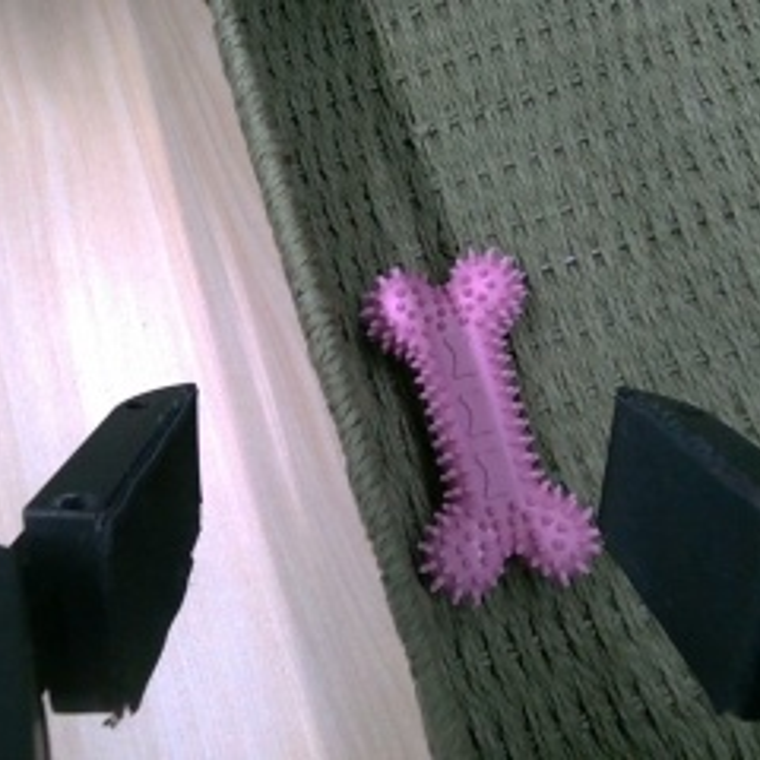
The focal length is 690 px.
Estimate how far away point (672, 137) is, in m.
0.272
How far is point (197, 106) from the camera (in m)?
0.306
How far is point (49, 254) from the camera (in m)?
0.299
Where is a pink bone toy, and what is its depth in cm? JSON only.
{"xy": [476, 425], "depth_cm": 22.7}
